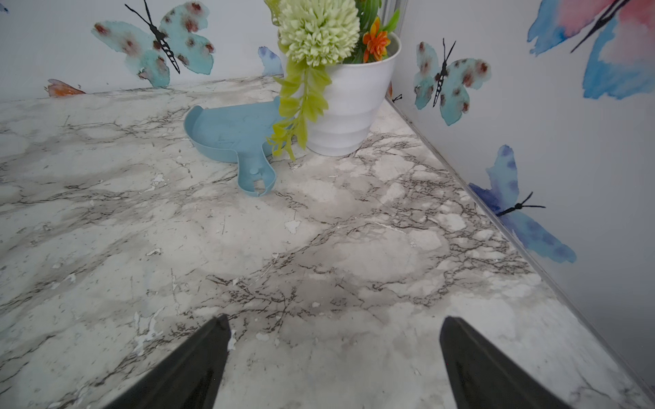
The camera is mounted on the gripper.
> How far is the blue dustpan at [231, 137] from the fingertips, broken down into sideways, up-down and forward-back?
left by 0.133 meters, up by 0.024 meters, forward by 0.247 meters
